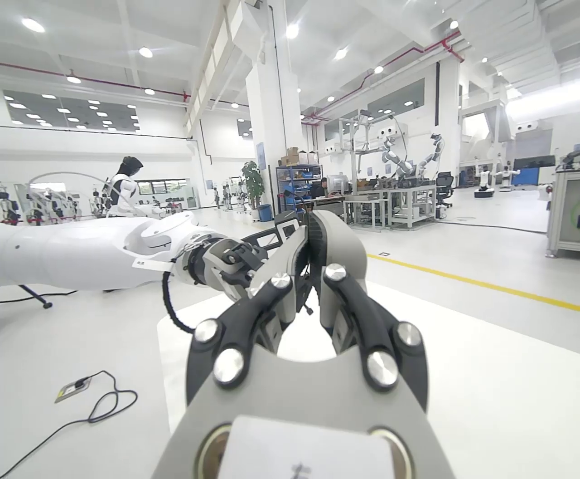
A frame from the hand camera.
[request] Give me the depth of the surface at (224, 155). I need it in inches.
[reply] 282.8
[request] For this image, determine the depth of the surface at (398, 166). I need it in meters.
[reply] 3.655
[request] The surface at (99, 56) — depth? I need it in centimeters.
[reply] 466.3
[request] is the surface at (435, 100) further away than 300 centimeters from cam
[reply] Yes.
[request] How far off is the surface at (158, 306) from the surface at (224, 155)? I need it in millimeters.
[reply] 6236
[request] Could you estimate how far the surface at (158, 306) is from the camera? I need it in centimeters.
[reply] 208.0
